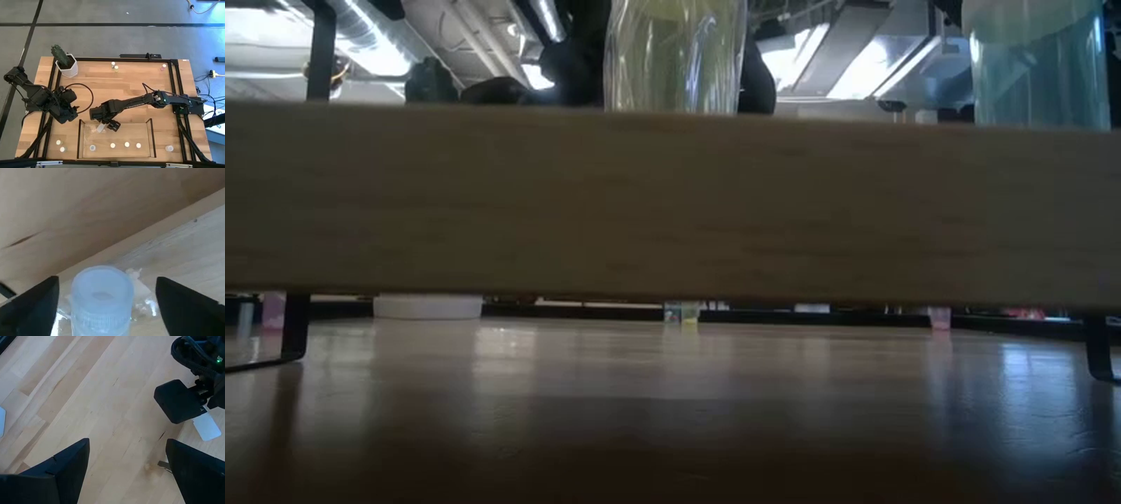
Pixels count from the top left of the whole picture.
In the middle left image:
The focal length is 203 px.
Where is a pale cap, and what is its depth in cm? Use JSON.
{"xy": [101, 308], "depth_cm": 9.8}
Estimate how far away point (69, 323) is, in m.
0.15
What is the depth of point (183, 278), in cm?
11.7
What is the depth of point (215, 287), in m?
0.12
